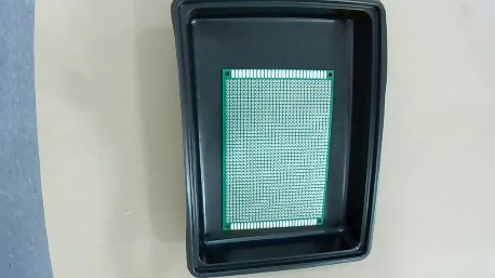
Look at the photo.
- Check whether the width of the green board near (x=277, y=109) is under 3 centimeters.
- no
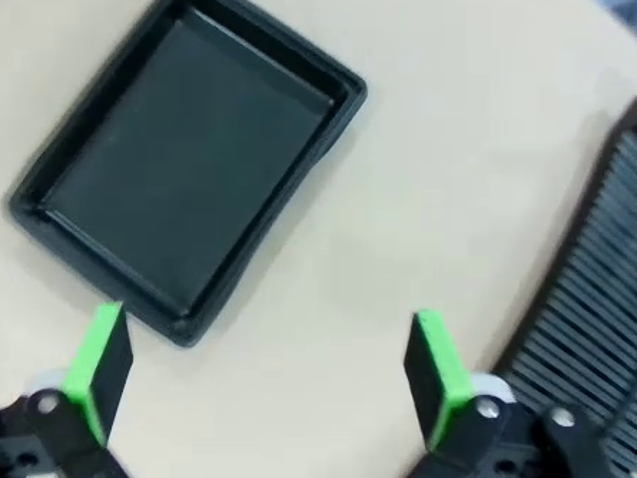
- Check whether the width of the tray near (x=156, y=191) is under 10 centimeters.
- no
